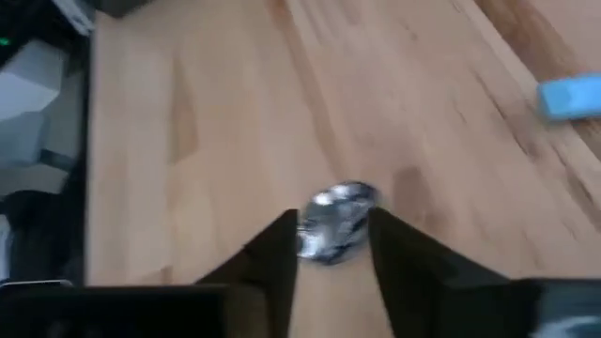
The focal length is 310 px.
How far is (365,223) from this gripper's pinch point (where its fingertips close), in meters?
0.04

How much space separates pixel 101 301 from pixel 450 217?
129mm

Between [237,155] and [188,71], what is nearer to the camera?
[237,155]

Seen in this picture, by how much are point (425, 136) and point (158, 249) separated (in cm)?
18.8

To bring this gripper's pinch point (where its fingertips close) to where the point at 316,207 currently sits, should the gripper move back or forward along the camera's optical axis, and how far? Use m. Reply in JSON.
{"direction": "forward", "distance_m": 0.045}

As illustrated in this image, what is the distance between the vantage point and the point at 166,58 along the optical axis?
0.887 feet

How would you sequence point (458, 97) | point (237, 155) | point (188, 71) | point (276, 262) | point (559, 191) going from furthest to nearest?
point (188, 71) > point (237, 155) > point (458, 97) > point (559, 191) > point (276, 262)

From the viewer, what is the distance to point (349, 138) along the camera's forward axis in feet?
0.54

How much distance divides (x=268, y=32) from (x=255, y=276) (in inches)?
7.74

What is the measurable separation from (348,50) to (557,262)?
141mm

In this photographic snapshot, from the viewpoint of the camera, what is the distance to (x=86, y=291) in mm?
35

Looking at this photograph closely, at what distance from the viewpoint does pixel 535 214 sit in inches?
4.61

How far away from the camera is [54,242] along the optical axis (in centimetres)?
27.4

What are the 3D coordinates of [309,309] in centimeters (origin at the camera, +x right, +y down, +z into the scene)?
(0.2, 6.9, 15.0)

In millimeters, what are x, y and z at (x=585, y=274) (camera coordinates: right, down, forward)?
(98, 37, 106)

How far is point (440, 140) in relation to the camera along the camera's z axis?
0.14 metres

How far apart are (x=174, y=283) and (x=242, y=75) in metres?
0.15

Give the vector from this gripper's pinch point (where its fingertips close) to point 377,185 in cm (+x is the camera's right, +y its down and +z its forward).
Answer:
(2.5, -1.1, 4.0)

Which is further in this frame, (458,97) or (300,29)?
(300,29)

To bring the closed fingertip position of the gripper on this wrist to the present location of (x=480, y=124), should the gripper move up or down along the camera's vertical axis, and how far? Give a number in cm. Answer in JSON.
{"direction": "up", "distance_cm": 3.9}

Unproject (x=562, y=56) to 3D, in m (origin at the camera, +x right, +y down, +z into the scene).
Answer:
(0.107, -0.047, 0.126)

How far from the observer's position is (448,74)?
0.15 metres

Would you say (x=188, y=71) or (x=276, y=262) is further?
(x=188, y=71)

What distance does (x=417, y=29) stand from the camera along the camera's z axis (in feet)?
0.53

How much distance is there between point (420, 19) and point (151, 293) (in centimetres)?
17.7

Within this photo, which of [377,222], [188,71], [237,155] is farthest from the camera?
[188,71]

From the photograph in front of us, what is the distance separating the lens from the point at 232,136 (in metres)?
0.21
